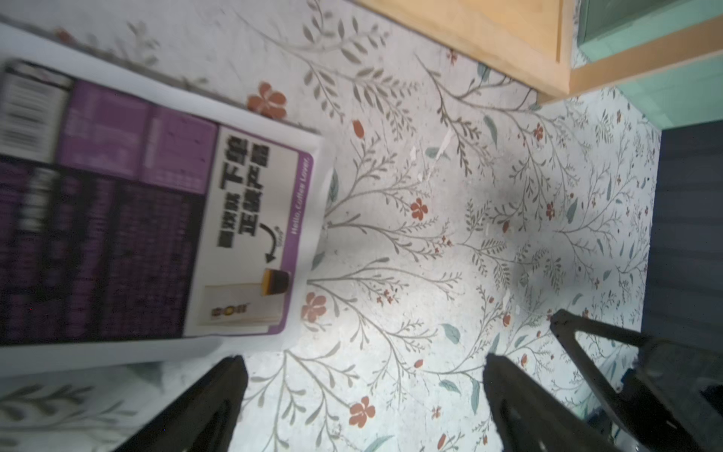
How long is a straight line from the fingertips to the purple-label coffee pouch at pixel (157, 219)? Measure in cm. 9.0 centimetres
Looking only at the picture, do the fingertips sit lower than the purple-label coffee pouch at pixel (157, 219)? yes
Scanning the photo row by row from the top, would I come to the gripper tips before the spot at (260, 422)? yes
